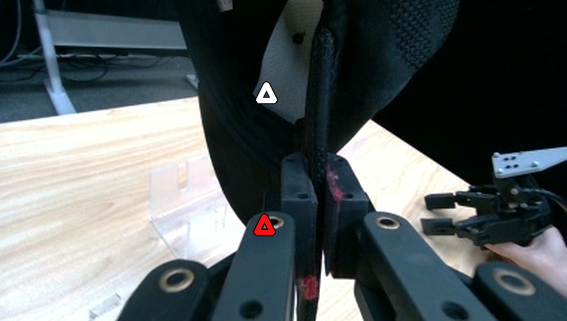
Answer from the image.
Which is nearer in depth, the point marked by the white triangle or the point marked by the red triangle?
point marked by the red triangle
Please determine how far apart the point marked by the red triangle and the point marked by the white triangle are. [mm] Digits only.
72
